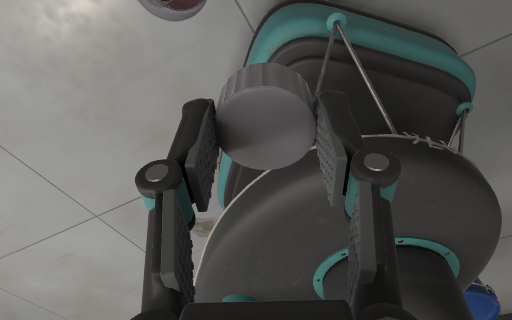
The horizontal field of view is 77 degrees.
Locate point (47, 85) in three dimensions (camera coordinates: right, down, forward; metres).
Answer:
(-0.466, -0.167, 0.723)

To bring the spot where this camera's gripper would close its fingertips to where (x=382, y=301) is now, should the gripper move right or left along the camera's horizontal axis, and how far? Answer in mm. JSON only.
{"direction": "right", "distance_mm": 26}

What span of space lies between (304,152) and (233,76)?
0.152 feet

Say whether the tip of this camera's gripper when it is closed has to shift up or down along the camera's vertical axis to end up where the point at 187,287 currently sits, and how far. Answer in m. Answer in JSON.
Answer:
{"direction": "down", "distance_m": 0.044}

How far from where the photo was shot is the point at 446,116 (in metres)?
0.547

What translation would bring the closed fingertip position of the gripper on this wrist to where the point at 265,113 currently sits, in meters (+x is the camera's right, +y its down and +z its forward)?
(0.000, -0.009, -0.004)

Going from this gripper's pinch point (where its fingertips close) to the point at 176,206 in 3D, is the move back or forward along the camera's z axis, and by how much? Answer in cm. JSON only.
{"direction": "back", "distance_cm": 3.9}

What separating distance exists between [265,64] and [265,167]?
4.6 cm

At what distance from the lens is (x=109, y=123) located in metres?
0.788

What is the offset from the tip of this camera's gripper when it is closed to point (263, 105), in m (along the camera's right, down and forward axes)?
(-0.001, -0.012, -0.007)

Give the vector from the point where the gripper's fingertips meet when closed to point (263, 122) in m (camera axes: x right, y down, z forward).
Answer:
(-0.001, -0.006, -0.001)

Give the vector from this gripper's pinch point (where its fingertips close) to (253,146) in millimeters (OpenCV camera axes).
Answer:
(-5, 4, 7)

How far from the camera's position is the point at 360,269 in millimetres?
76

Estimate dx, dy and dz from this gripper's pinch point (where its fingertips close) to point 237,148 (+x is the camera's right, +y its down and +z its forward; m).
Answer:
(-0.012, 0.005, 0.008)

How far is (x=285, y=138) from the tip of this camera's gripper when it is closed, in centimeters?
0.9

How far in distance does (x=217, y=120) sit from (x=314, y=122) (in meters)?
0.040

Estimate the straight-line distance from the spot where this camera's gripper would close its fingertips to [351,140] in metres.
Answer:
0.039

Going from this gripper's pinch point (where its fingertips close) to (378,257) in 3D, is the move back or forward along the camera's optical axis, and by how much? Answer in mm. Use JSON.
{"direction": "back", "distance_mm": 59}

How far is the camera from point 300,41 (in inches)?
19.22

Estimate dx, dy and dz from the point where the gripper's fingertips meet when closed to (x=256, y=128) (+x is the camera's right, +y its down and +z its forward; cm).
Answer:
(-0.4, -0.4, 0.1)
